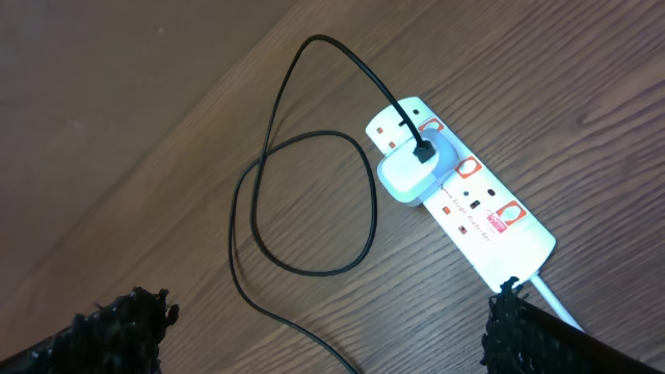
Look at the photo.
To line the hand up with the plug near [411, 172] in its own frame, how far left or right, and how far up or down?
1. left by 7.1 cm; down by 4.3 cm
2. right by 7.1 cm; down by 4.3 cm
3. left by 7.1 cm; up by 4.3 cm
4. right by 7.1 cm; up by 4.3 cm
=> 2. right by 7.1 cm; down by 4.3 cm
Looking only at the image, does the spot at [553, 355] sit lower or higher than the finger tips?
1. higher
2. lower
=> 2. lower
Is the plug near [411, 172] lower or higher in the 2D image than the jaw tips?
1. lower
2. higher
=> 2. higher
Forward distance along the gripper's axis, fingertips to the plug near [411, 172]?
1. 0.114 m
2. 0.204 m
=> 2. 0.204 m
